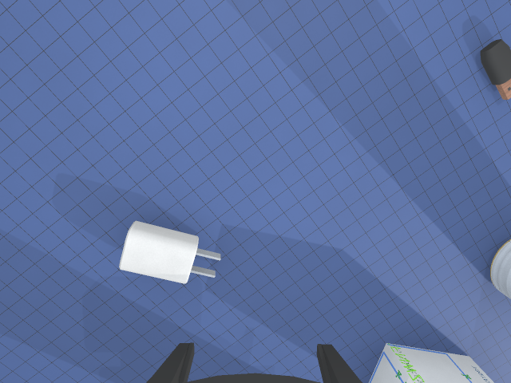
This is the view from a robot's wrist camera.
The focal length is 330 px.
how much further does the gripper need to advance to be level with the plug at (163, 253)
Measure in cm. Approximately 7.4 centimetres.
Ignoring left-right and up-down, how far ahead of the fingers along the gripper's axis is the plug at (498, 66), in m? Approximately 0.105 metres.
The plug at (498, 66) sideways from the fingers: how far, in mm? 144 millimetres to the right.
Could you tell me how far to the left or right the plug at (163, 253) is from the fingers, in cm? 5.5 centimetres to the left.
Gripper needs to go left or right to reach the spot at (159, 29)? Left.
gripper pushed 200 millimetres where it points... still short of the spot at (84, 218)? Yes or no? No.
